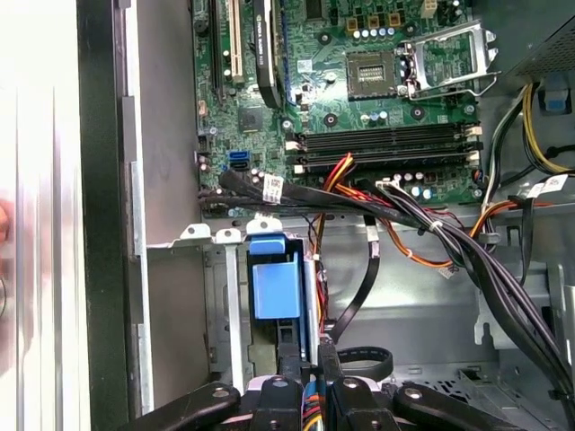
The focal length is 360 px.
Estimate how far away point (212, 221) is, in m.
0.323
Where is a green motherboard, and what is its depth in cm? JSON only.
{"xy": [340, 63], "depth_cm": 31.2}
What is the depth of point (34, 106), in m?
0.356
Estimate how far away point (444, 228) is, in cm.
24.1
